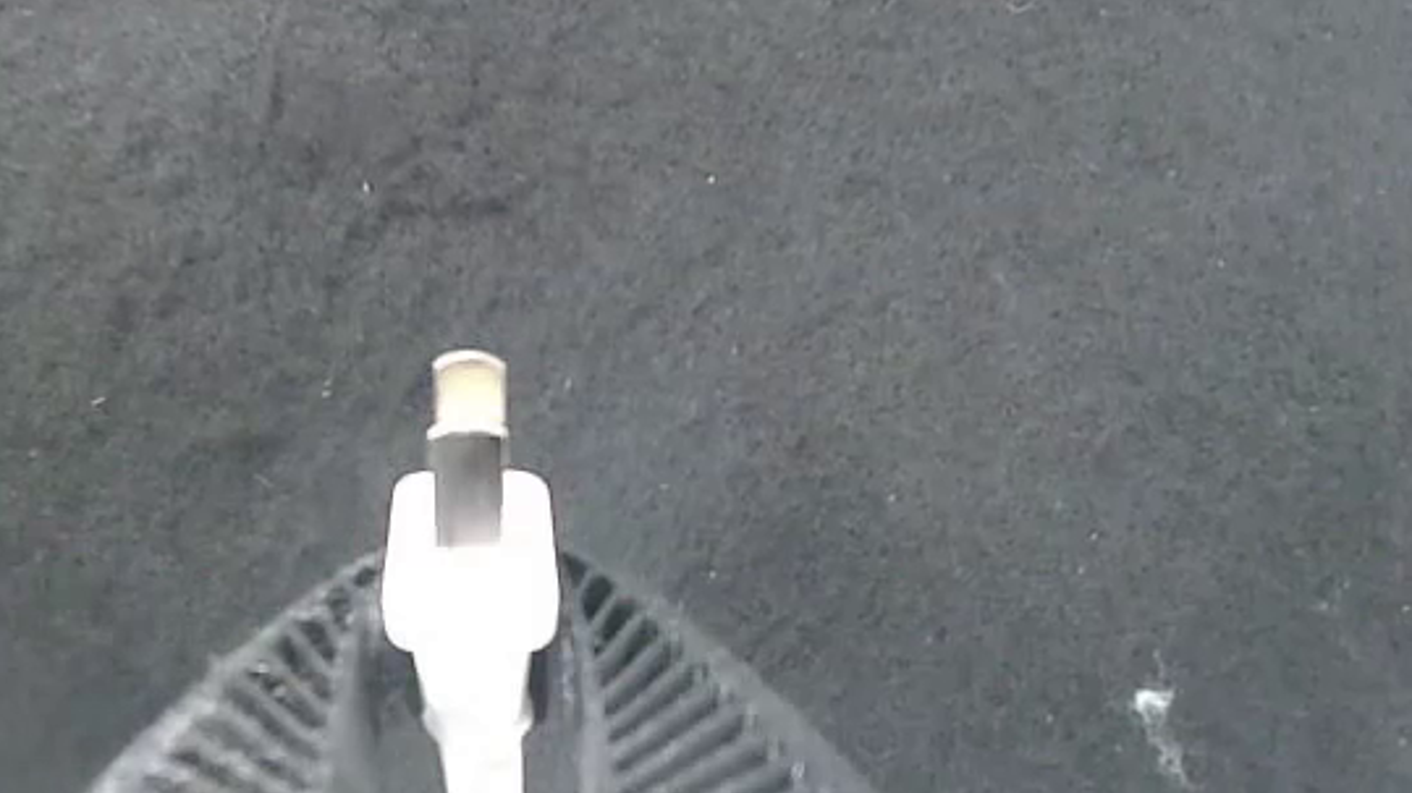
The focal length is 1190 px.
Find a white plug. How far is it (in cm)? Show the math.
Location: (472, 587)
Edges: (383, 604), (559, 604)
Apparent size = 559 − 383 = 176 px
True size ≈ 1.7 cm
Depth = focal length × true size / apparent size = 1190 × 1.7 / 176 = 11.5 cm
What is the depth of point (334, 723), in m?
0.098
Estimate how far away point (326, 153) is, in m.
0.198
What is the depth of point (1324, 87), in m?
0.209
